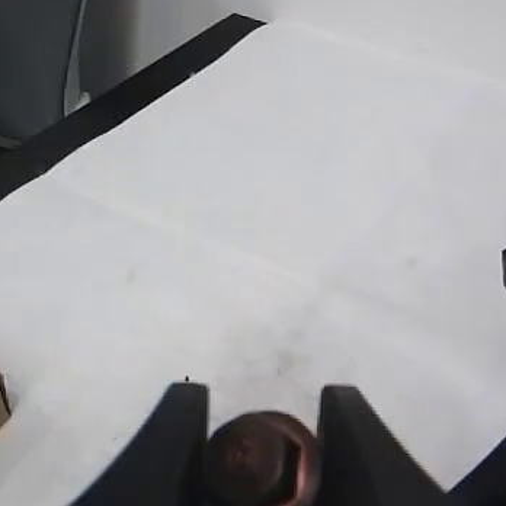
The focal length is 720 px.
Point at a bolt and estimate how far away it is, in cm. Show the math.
Location: (262, 455)
Endpoints: (204, 476), (319, 476)
Size in pixels = 319 - 204 = 115 px
Actual size: about 1.7 cm
Depth = focal length * actual size / size in pixels = 720 * 1.7 / 115 = 10.6 cm
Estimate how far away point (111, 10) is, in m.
1.072
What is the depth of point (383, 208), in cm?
63.1
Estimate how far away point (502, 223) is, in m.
0.615
